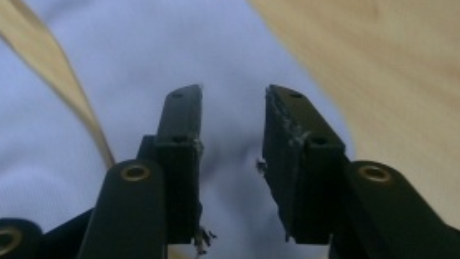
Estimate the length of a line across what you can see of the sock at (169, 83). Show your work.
Physical size ~ 8.1 cm
Edge pixels: (102, 124), (265, 27)
Size in the image = sqrt((265 - 102)**2 + (124 - 27)**2) = 190 px
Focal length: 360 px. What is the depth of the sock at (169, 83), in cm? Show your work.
Depth = focal length * physical size / size in the image = 360 * 8.1 / 190 = 15.3 cm
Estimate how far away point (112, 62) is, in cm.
14.9
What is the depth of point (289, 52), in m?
0.157
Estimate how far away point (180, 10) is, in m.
0.161
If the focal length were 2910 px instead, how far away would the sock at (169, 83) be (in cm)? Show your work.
Depth = focal length * physical size / size in the image = 2910 * 8.1 / 190 = 124.1 cm
